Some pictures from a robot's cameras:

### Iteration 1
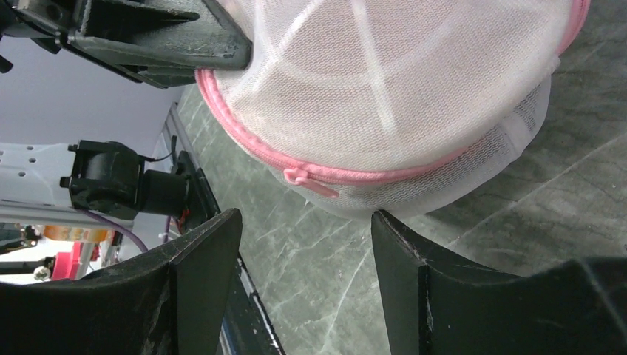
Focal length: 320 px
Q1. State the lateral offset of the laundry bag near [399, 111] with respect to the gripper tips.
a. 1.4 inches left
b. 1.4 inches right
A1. b


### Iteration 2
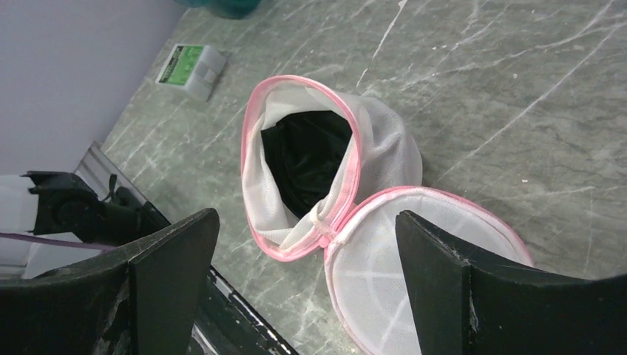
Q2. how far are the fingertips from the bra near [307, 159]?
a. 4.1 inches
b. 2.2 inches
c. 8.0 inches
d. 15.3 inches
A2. c


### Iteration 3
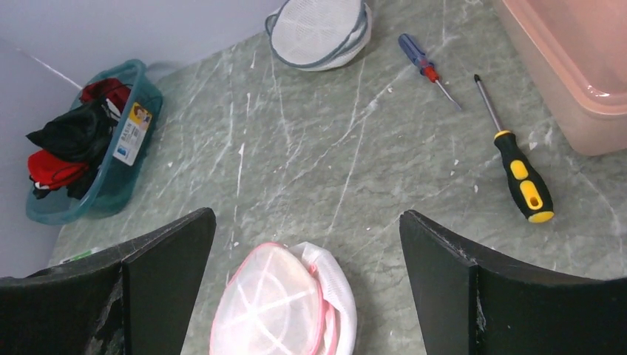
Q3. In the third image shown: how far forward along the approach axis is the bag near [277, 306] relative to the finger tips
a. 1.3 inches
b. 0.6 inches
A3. a

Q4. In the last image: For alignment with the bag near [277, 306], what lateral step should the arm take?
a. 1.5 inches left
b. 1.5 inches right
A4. a

